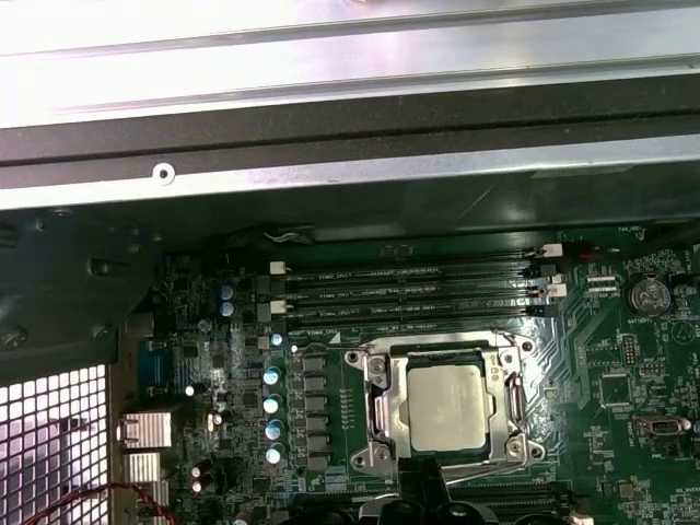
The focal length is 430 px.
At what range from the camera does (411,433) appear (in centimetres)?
22.5

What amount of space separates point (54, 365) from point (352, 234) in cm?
14.3

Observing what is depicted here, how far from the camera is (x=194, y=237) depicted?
8.30 inches

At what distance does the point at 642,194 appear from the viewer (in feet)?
0.558

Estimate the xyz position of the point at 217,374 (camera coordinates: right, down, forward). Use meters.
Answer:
(-0.074, 0.059, 0.240)

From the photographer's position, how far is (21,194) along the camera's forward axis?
0.096 metres

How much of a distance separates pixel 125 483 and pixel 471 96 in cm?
22.9

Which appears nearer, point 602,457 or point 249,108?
point 249,108

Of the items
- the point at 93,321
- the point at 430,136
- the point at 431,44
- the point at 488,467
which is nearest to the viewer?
the point at 430,136

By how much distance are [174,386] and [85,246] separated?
115 millimetres

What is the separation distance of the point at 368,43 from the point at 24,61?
0.226 meters

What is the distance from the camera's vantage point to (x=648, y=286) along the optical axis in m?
0.229

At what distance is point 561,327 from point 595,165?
16.5 cm

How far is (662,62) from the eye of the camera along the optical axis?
10.48 inches

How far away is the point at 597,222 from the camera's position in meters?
0.231

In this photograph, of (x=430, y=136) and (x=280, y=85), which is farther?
(x=280, y=85)

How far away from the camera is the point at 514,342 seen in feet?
0.758

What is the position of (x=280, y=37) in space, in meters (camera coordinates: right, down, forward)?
(-0.045, -0.149, 0.278)

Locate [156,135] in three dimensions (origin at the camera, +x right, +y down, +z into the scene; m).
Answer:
(-0.043, -0.029, 0.095)

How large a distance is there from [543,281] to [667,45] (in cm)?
17.9

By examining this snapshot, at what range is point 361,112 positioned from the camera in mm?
93

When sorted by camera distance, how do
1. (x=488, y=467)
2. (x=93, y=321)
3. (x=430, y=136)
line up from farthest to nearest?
(x=488, y=467) → (x=93, y=321) → (x=430, y=136)

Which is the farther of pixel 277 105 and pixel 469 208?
pixel 469 208
